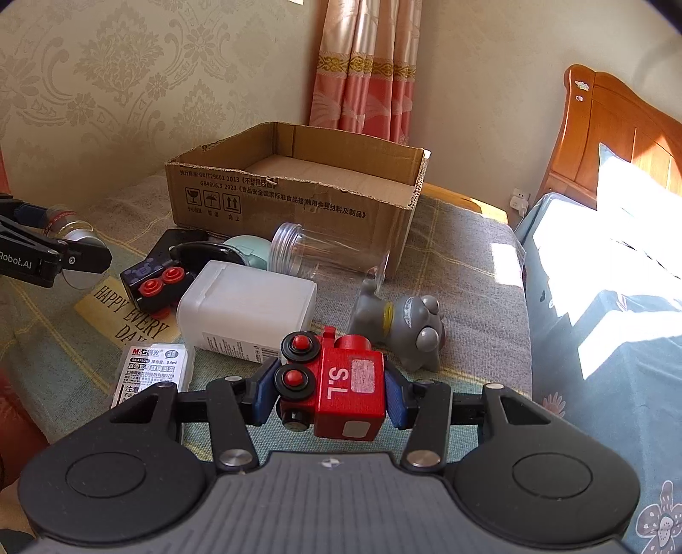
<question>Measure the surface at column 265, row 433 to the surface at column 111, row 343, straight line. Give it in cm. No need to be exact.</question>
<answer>about 14 cm</answer>
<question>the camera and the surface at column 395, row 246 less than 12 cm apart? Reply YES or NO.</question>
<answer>NO</answer>
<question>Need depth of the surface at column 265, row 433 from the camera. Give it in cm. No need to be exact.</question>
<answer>about 17 cm</answer>
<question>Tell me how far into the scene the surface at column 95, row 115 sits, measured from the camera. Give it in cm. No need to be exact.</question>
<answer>about 29 cm</answer>
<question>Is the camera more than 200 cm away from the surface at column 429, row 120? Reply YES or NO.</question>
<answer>NO</answer>
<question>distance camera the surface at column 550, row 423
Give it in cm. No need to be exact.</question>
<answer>about 6 cm</answer>
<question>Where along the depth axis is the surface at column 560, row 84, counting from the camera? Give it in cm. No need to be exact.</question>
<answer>about 87 cm</answer>
